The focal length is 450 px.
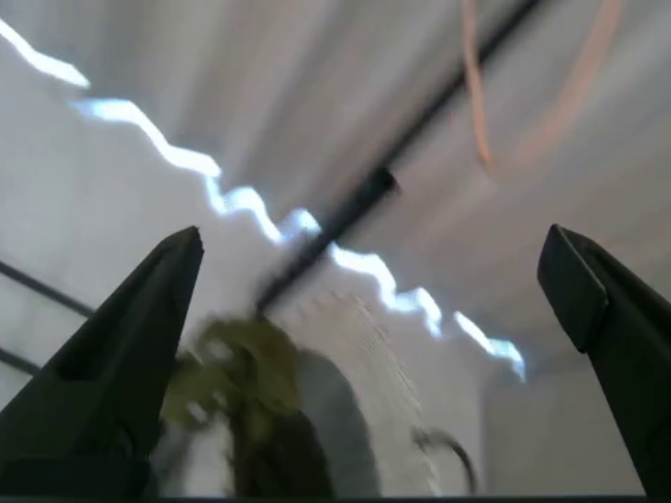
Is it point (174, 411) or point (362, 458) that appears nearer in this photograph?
point (174, 411)

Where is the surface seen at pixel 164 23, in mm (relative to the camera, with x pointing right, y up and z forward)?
(-402, 537, 1050)

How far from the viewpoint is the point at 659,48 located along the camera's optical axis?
813 mm

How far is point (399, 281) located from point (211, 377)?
3.186ft

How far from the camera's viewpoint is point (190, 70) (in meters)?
1.101

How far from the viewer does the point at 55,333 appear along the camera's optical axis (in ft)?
2.870

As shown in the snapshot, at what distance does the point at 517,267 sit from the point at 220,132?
35.50 inches

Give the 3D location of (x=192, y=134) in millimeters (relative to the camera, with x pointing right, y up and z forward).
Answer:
(-393, 321, 1233)

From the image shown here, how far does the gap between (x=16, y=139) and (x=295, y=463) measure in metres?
0.969

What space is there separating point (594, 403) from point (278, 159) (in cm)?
103.7

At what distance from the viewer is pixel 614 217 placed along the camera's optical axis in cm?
105.4

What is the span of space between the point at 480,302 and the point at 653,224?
505 mm

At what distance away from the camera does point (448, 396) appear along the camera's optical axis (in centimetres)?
136.3

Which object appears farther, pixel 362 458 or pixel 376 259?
pixel 376 259

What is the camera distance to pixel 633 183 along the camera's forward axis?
0.990 meters

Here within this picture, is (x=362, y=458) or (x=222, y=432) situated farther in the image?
(x=362, y=458)

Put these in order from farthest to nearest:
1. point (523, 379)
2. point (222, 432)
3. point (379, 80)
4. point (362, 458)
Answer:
point (523, 379)
point (379, 80)
point (362, 458)
point (222, 432)

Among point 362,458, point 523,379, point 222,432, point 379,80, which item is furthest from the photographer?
point 523,379

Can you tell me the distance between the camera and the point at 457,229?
121.7 centimetres

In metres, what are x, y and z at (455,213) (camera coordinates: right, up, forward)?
(0.319, 0.102, 1.196)

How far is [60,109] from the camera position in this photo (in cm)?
115.5

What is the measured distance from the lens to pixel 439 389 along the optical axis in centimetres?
136.2

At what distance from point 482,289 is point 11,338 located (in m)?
1.166
